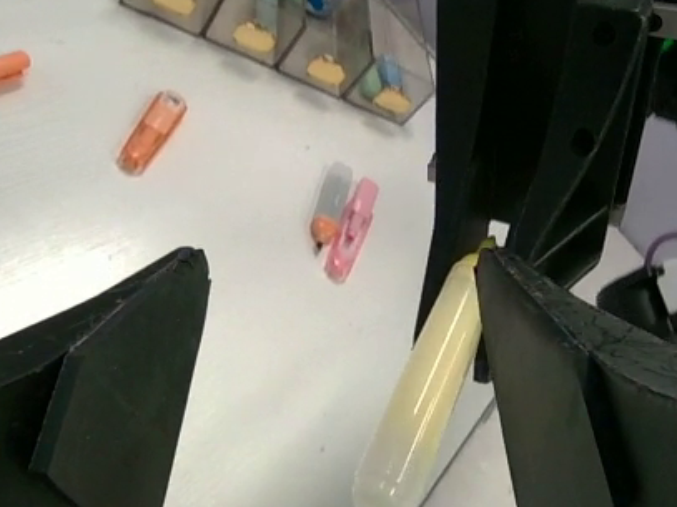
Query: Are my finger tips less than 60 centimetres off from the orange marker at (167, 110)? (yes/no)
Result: yes
